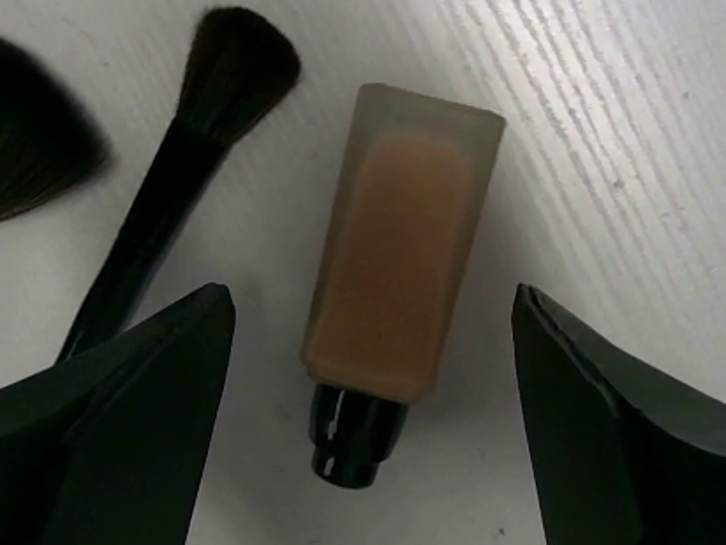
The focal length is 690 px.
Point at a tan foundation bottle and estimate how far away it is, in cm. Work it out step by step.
Location: (422, 152)
Endpoints: (319, 275), (452, 308)
Size in pixels = √((452 − 319)² + (308 − 275)²) = 137 px
Actual size ≈ 3.0 cm
Depth = focal length × actual size / size in pixels = 690 × 3.0 / 137 = 15.1 cm
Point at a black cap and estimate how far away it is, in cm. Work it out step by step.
Location: (355, 425)
Endpoints: (310, 428), (390, 450)
Size in pixels = √((390 − 310)² + (450 − 428)²) = 83 px
Actual size ≈ 2.0 cm
Depth = focal length × actual size / size in pixels = 690 × 2.0 / 83 = 16.6 cm
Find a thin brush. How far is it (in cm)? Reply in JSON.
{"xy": [242, 71], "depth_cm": 16.3}
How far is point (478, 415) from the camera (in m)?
0.19
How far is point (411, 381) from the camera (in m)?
0.15
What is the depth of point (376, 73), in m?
0.17
